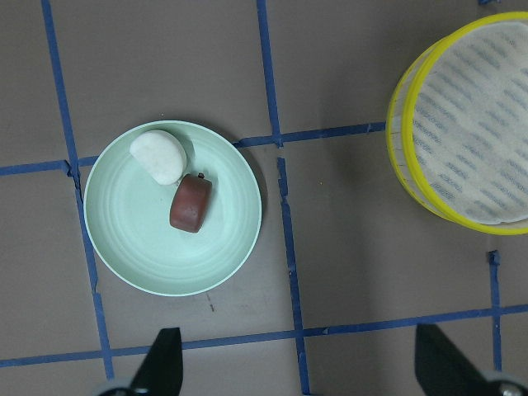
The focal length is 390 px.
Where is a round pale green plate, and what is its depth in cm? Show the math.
Position in the image: (163, 260)
Edges: (84, 208), (261, 208)
Size in the image = 261 - 84 = 177 px
Physical size ≈ 19.7 cm
Depth = focal length · physical size / size in the image = 390 · 19.7 / 177 = 43.4 cm
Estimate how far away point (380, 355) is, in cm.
48.4
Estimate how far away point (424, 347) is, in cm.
13.6
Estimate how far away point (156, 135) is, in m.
0.410
